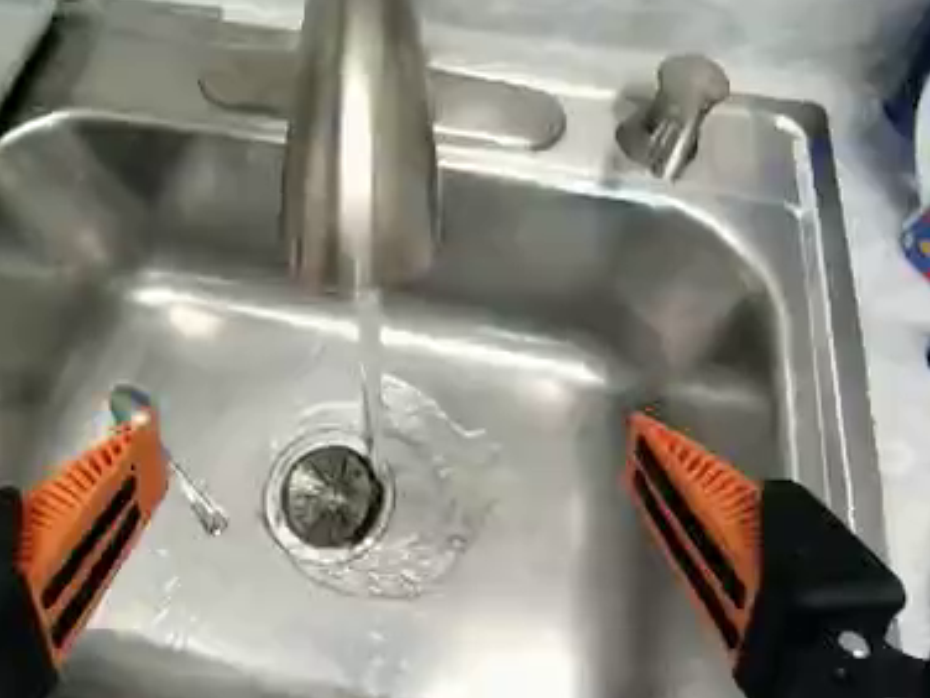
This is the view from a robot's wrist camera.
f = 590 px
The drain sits 21in from the camera.
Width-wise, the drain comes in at 4in.
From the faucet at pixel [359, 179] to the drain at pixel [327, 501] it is 16in.
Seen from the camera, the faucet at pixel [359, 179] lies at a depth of 7in.
